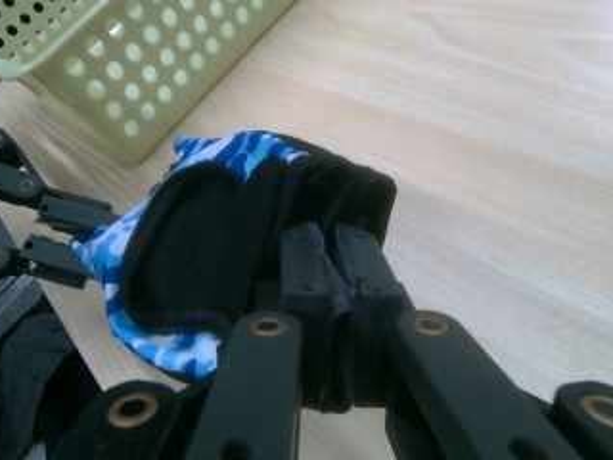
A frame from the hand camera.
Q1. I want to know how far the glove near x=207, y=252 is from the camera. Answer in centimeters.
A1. Estimated at 10.4 cm.

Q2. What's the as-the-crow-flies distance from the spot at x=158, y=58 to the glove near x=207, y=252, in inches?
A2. Approximately 7.2 in.

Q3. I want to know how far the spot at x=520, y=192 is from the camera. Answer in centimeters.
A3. About 16.7 cm.

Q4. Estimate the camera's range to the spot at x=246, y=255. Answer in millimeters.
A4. I'd say 96 mm.

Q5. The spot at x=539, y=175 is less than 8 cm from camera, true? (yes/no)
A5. no

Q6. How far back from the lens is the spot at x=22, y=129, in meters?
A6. It's roughly 0.356 m from the lens.

